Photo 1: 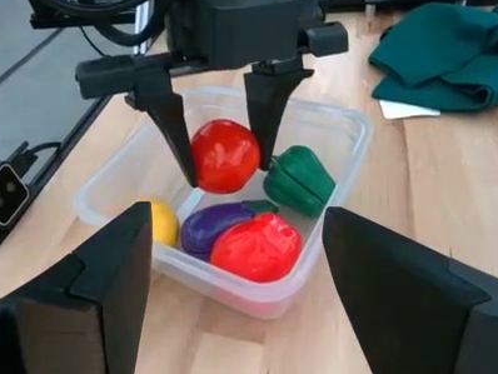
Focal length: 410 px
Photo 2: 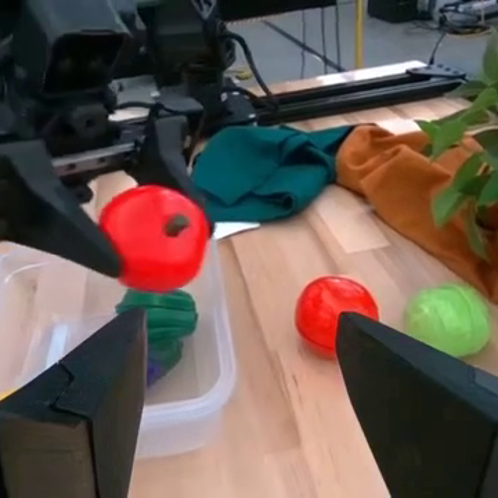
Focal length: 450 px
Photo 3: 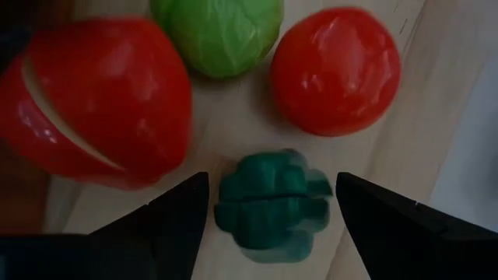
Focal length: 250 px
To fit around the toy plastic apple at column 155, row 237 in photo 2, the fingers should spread 4.8cm.
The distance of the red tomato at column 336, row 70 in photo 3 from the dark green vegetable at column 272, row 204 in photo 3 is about 5.5cm.
